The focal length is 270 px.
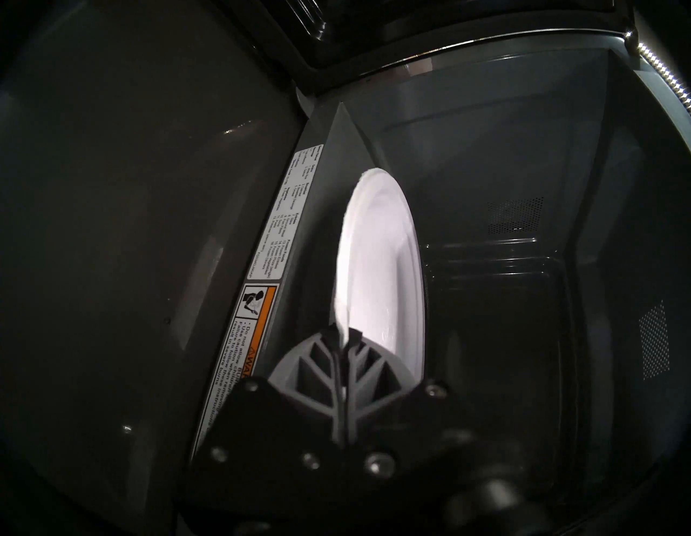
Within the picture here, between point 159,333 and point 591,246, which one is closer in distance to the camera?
point 159,333

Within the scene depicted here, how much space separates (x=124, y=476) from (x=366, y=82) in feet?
1.033

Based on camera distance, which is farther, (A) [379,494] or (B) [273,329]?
(B) [273,329]

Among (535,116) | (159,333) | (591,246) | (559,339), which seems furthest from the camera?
(559,339)

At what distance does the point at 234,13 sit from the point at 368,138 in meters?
0.156

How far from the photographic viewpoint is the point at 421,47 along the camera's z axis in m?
0.177

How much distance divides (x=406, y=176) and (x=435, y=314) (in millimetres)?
246

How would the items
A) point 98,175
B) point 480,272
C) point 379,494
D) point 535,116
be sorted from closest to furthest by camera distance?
point 379,494 < point 98,175 < point 535,116 < point 480,272

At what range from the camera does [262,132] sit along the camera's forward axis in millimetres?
200

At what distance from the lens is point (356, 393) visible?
7.7cm

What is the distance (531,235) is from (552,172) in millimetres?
118

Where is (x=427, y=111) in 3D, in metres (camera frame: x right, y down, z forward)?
(0.075, -0.133, 0.219)

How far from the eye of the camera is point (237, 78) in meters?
0.178

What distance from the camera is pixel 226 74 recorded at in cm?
16.9

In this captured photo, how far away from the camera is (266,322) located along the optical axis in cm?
14.0

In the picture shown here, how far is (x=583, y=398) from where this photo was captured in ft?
0.823

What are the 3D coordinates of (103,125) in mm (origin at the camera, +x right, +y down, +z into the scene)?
(-116, -66, 103)

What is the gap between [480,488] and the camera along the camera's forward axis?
4.2cm

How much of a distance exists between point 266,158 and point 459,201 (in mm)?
232

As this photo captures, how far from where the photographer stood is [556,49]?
0.455ft

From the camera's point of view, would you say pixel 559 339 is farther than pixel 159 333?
Yes

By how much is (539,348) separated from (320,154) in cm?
39.0

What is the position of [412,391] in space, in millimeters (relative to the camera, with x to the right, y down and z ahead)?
(20, 37, 73)
